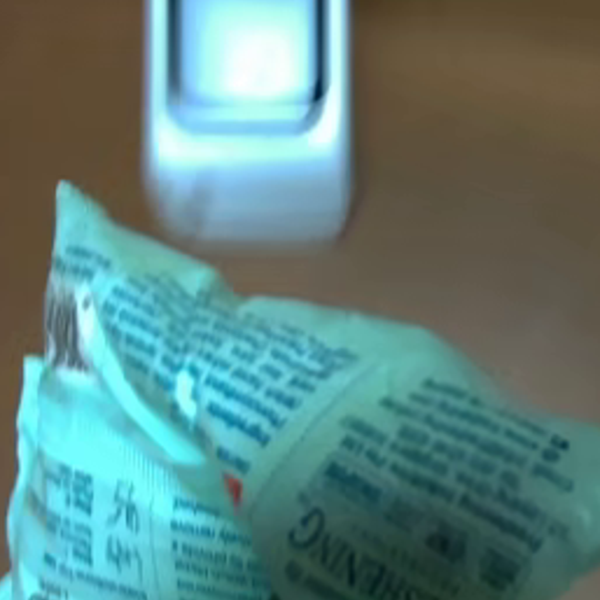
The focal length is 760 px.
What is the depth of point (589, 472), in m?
0.072
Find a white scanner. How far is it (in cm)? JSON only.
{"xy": [246, 19], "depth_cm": 33.5}
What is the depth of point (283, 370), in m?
0.084
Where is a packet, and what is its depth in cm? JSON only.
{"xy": [433, 500], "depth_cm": 6.9}
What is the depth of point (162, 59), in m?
0.335
